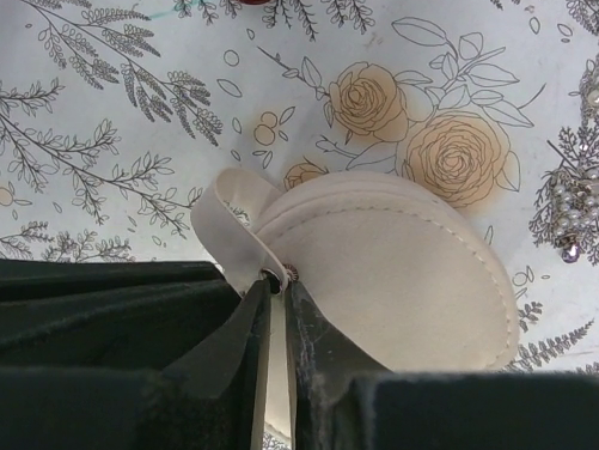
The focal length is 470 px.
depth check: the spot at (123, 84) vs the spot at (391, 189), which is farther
The spot at (123, 84)
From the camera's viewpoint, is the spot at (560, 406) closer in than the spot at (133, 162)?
Yes
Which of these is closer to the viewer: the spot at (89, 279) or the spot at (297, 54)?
The spot at (89, 279)
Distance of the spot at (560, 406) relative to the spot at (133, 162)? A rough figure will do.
196 mm
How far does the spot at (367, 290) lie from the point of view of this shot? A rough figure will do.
150 mm
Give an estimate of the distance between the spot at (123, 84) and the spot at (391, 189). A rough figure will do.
122 mm
